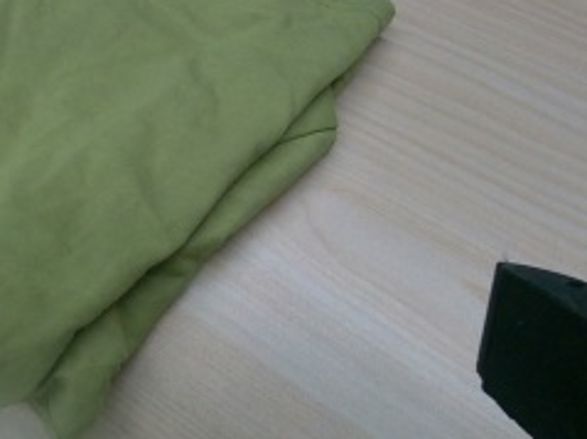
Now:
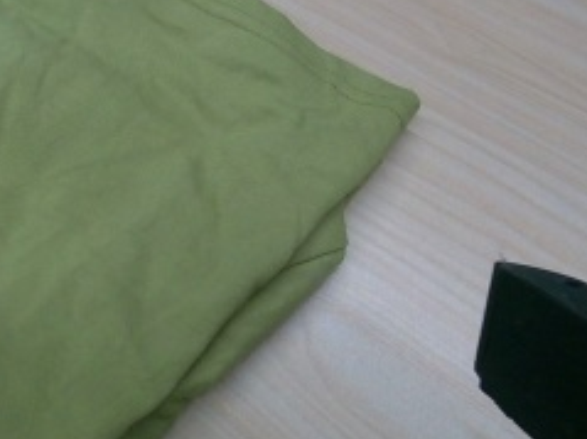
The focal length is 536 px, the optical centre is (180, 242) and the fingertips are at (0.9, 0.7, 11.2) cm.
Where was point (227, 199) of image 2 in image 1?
[224, 86]
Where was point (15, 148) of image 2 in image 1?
[21, 52]
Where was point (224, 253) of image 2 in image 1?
[226, 127]
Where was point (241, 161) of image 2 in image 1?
[234, 57]
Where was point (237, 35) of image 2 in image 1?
out of view
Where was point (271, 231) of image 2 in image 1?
[268, 106]
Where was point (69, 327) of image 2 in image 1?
[84, 191]
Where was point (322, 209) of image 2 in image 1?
[313, 91]
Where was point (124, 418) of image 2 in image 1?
[142, 260]
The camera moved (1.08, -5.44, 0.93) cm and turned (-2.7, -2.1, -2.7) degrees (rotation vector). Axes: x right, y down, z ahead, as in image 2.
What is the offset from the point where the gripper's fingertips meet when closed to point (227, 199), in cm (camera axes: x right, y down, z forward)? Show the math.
Match in image 1: (224, 86)
Lens distortion: small
Without the rotation = (224, 86) rotated by (2.7, 2.1, 2.7) degrees = (253, 60)
Parallax in y = 60 − 199 = -139 px
Pixels from centre = 60 − 242 = -182 px
Depth = (focal length × move down − pixels from centre × move ahead) ÷ parallax = (536 × (-5.44) − (-182) × 0.93) ÷ (-139) = (-2915.84 − (-169.26)) ÷ (-139) = -2746.58 ÷ (-139) = 19.8 cm
Right of the camera = (x − centre x) × depth ÷ focal length = (227 − 180) × 19.8 ÷ 536 = 1.7 cm
Down from the camera = (y − centre y) × depth ÷ focal length = (199 − 242) × 19.8 ÷ 536 = -1.6 cm
Offset = (right, down, depth) − fingertips = (1.7, -1.6, 19.8) − (0.9, 0.7, 11.2) = (0.8, -2.3, 8.6) cm
If I closed now, would that point be between the fingertips? no
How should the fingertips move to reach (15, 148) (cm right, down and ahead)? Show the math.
Match in image 1: (21, 52)
Lens distortion: small
Without the rotation = (21, 52) rotated by (2.7, 2.1, 2.7) degrees = (49, 18)
Parallax in y = 18 − 148 = -130 px
Pixels from centre = 18 − 242 = -224 px
Depth = (focal length × move down − pixels from centre × move ahead) ÷ parallax = (536 × (-5.44) − (-224) × 0.93) ÷ (-130) = (-2915.84 − (-208.32)) ÷ (-130) = -2707.52 ÷ (-130) = 20.8 cm
Right of the camera = (x − centre x) × depth ÷ focal length = (15 − 180) × 20.8 ÷ 536 = -6.4 cm
Down from the camera = (y − centre y) × depth ÷ focal length = (148 − 242) × 20.8 ÷ 536 = -3.6 cm
Offset = (right, down, depth) − fingertips = (-6.4, -3.6, 20.8) − (0.9, 0.7, 11.2) = (-7.3, -4.3, 9.6) cm
If I closed now, would that point be between the fingertips? no
